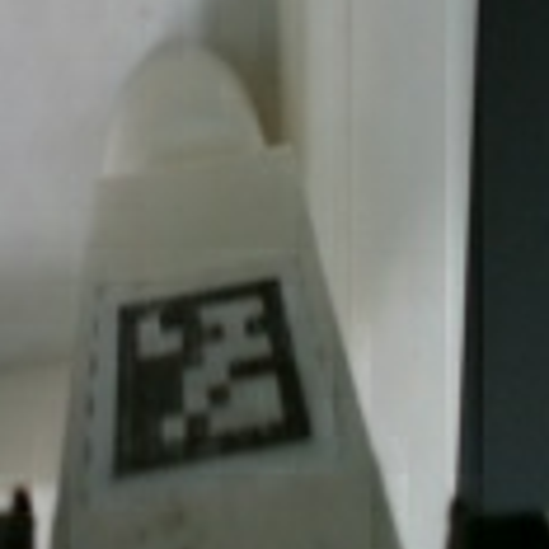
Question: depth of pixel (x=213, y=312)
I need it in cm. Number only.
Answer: 8.9

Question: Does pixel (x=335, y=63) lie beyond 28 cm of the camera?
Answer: Nope.

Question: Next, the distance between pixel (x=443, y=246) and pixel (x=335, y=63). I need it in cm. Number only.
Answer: 2.7

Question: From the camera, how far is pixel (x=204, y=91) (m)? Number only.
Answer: 0.126

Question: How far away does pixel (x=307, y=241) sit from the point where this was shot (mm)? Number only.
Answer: 98

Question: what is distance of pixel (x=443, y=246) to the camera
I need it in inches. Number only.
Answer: 5.0

